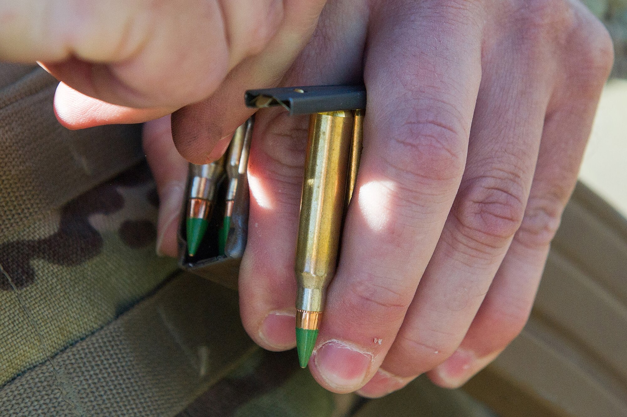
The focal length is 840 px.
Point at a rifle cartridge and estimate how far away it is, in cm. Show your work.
Location: (319, 219)
Opposite edges: (302, 366), (333, 112)
Size in the image = √((333 − 302)² + (366 − 112)²) = 256 px
Physical size ≈ 5.5 cm
Depth = focal length × physical size / size in the image = 840 × 5.5 / 256 = 18.0 cm
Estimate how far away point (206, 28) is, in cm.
14.2
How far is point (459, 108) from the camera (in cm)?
18.6
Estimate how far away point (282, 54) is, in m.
0.166
